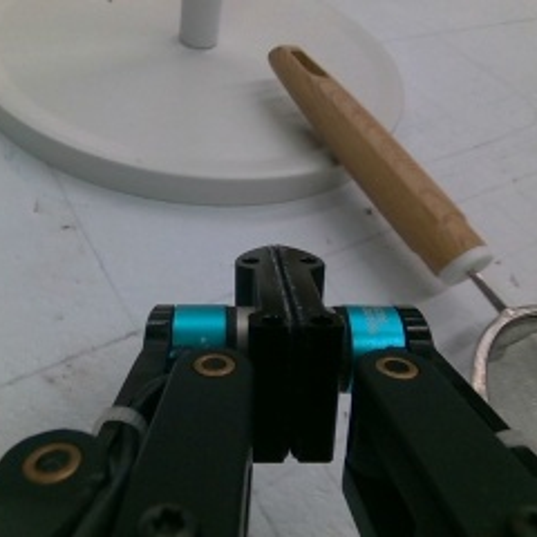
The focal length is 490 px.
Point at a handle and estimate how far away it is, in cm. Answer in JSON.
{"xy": [381, 168], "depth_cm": 17.1}
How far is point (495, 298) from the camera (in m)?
0.172
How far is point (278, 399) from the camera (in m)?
0.079
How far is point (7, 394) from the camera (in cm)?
12.4
